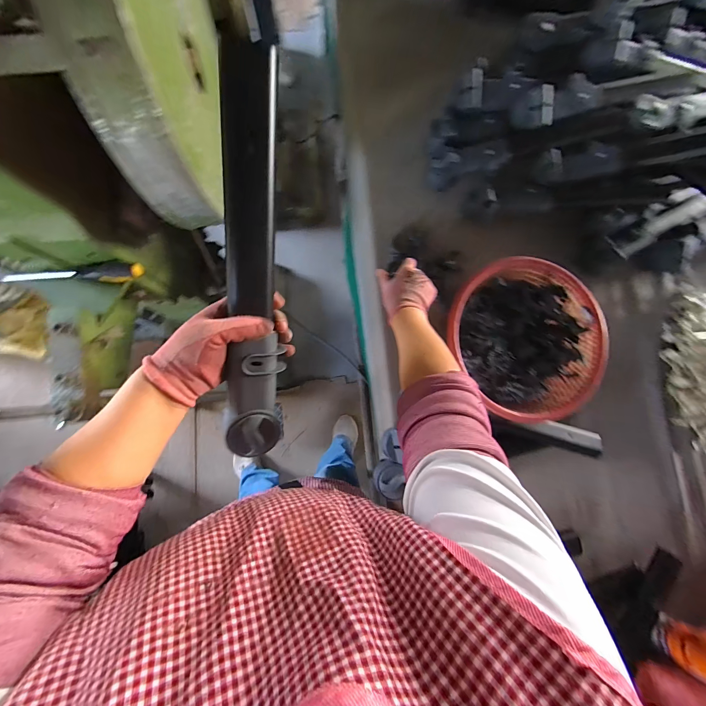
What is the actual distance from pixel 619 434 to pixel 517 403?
1.057 ft

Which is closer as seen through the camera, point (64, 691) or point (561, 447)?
point (64, 691)

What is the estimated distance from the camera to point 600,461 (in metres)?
0.608

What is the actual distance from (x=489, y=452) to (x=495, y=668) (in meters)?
0.167

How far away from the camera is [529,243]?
666 mm

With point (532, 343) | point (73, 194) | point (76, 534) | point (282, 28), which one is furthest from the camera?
point (282, 28)

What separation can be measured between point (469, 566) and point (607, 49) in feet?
3.229

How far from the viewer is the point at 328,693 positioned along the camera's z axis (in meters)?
0.142

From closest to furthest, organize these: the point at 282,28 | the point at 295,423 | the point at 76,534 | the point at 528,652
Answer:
1. the point at 528,652
2. the point at 76,534
3. the point at 295,423
4. the point at 282,28

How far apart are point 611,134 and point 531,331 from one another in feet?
1.414

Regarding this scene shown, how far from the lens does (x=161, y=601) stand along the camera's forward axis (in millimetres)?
206

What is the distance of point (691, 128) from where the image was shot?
2.043 feet

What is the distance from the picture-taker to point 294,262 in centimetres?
151.3

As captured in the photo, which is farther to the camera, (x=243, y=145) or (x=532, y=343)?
(x=532, y=343)

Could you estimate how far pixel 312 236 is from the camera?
1.465 meters

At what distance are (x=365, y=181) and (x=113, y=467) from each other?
2.235ft

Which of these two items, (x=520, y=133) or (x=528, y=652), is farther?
(x=520, y=133)

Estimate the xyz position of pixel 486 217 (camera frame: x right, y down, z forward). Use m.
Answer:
(0.279, -0.283, 0.634)

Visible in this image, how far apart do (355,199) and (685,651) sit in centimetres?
108.6

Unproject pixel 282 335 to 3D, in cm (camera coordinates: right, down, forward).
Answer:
(-8.1, -2.0, 35.1)

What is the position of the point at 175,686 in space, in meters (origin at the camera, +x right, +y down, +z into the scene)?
(-0.099, 0.186, 0.169)

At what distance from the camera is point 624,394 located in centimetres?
71.5

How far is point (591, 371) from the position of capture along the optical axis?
1.914 feet
